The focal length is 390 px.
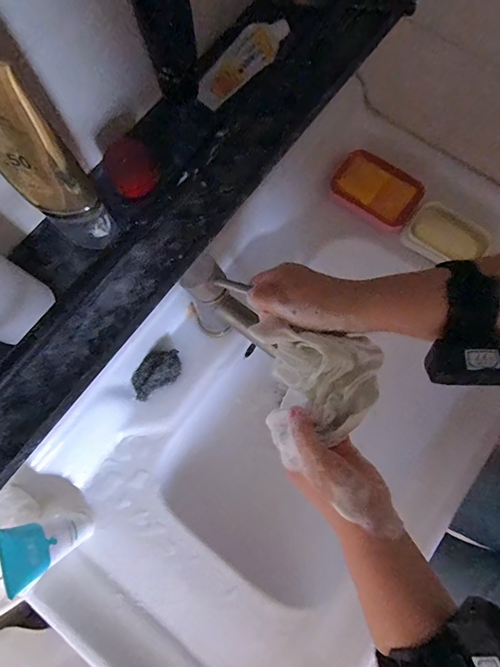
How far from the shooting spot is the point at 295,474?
1.170 feet

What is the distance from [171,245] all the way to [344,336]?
0.180m

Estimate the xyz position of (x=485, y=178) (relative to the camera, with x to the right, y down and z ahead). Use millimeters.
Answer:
(358, -235, 589)

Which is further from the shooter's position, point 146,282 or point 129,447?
point 129,447

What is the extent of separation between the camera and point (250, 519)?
58.2cm

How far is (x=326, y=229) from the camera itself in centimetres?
61.8

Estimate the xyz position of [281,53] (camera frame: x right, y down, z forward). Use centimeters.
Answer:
(2.4, -21.4, 29.7)

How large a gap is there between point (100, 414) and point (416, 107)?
0.628 meters

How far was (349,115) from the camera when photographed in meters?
0.612

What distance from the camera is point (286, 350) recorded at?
0.363 metres

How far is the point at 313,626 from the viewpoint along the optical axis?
49.5 centimetres

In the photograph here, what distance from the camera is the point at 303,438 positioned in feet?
1.124

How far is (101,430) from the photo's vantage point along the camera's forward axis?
524mm

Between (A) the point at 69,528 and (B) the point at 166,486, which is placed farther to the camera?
(B) the point at 166,486

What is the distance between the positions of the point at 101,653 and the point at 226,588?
0.155 metres

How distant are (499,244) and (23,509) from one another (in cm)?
72.4

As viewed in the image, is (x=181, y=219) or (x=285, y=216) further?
(x=285, y=216)

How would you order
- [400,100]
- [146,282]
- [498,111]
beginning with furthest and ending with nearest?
[400,100] → [498,111] → [146,282]

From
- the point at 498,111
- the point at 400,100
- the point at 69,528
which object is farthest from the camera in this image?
the point at 400,100

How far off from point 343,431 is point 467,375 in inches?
4.61

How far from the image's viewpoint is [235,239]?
1.967 ft

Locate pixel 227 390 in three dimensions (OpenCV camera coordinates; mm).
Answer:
(-38, 97, 659)

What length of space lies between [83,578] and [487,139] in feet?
2.615
